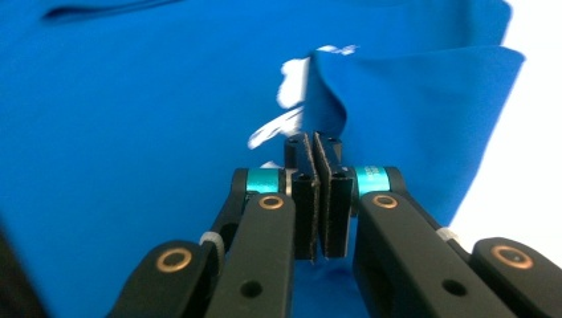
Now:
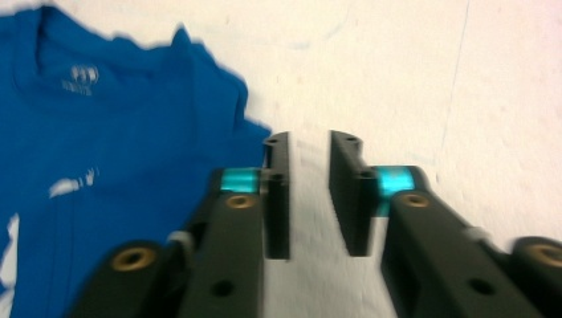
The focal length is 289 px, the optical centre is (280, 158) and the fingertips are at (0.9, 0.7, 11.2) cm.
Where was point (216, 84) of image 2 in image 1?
[492, 1]
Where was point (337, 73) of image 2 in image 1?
out of view
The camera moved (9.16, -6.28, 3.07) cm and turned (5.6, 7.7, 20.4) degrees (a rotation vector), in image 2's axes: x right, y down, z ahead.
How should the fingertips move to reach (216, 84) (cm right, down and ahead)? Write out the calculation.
Same point in image 1: (492, 1)
Lens distortion: small
With the camera's turn undone = (492, 1) rotated by (-5.6, -7.7, -20.4) degrees = (376, -4)
Parallax in x = 376 - 216 = 160 px
Pixels from centre = 376 - 280 = 96 px
Depth = (focal length · move right - pixels from centre · move ahead) / parallax = (289 · 9.16 - 96 · 3.07) / 160 = (2647.24 - 294.72) / 160 = 2352.52 / 160 = 14.7 cm
Right of the camera = (x - centre x) · depth / focal length = (216 - 280) · 14.7 / 289 = -3.3 cm
Down from the camera = (y - centre y) · depth / focal length = (84 - 158) · 14.7 / 289 = -3.8 cm
From the fingertips = (right, down, depth) - fingertips = (-3.3, -3.8, 14.7) - (0.9, 0.7, 11.2) = (-4.2, -4.5, 3.5) cm
If I closed now, would that point be between the fingertips? no
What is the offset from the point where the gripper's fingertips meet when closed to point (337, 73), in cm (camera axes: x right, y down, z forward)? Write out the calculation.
Same point in image 1: out of view, so can't triangulate
Depth ≈ 16.4 cm
Right of the camera = (x - centre x) · depth / focal length = (337 - 280) · 16.4 / 289 = 3.2 cm
Down from the camera = (y - centre y) · depth / focal length = (73 - 158) · 16.4 / 289 = -4.8 cm
From the fingertips = (right, down, depth) - fingertips = (3.2, -4.8, 16.4) - (0.9, 0.7, 11.2) = (2.3, -5.5, 5.2) cm
If I closed now, would that point be between the fingertips? no
